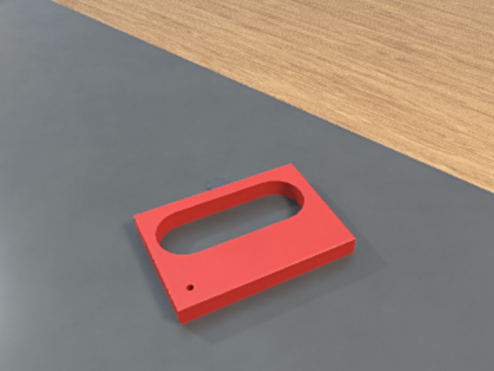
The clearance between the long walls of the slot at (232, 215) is 48 millimetres.
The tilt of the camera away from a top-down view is 48°.
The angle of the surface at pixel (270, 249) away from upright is 90°.
